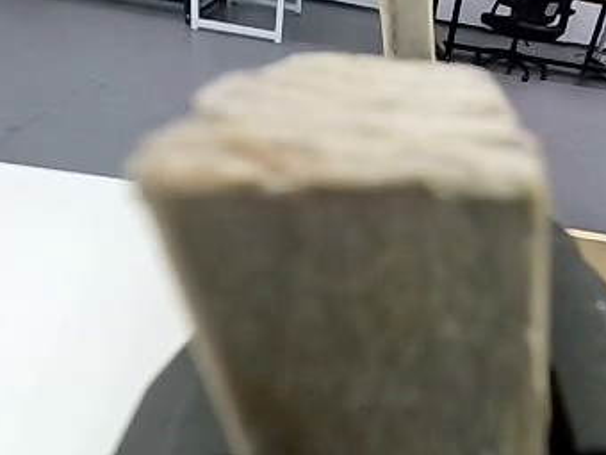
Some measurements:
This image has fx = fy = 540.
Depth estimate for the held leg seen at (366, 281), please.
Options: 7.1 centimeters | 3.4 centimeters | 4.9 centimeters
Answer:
4.9 centimeters
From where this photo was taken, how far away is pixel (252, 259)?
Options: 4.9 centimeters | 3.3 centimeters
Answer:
4.9 centimeters
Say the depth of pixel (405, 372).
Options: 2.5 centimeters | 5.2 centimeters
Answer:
5.2 centimeters
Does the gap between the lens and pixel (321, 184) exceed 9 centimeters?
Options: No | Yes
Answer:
No
